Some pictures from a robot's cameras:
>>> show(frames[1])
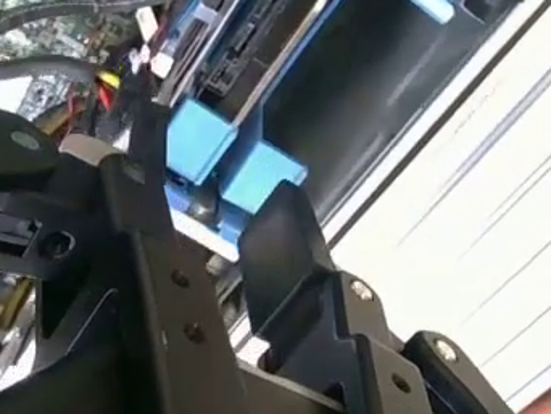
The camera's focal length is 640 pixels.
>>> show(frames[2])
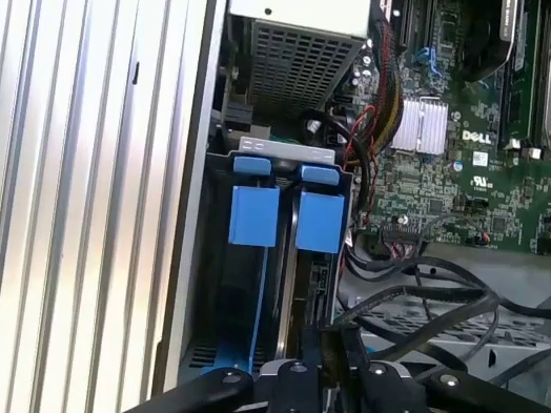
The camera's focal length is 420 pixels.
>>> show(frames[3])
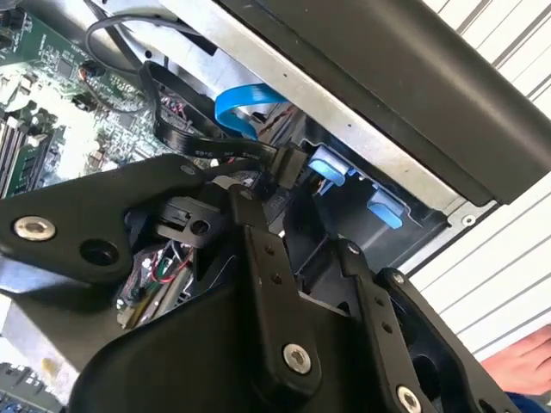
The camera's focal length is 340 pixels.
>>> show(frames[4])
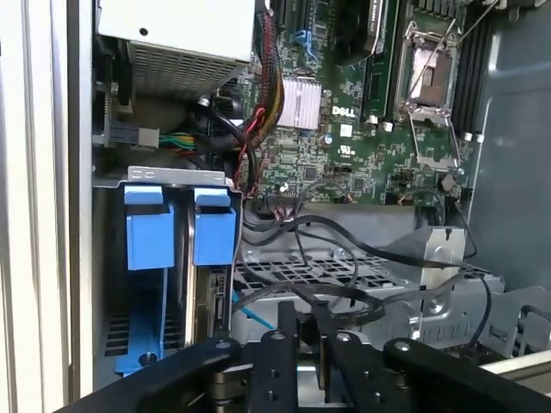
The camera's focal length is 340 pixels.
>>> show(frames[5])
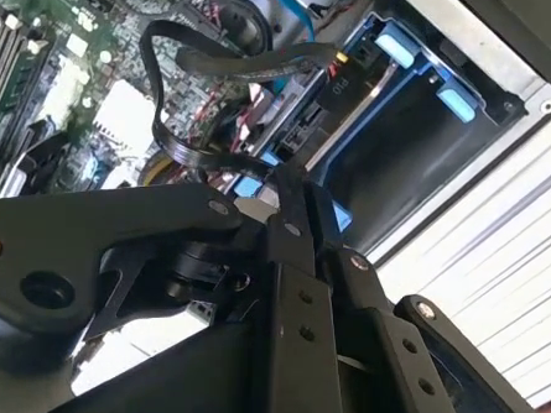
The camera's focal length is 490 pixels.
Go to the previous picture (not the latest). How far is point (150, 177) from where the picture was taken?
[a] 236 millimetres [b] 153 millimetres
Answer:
[b] 153 millimetres
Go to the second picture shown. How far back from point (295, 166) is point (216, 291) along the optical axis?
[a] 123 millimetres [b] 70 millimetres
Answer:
[a] 123 millimetres
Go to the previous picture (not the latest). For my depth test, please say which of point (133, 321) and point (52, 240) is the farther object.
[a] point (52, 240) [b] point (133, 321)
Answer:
[a] point (52, 240)
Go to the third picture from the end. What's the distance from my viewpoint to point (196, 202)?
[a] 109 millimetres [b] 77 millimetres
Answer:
[a] 109 millimetres
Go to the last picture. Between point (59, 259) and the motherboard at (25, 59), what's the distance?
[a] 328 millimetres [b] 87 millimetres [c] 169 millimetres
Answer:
[a] 328 millimetres
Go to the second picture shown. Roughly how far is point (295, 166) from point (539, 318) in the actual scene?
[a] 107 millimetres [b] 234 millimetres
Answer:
[b] 234 millimetres
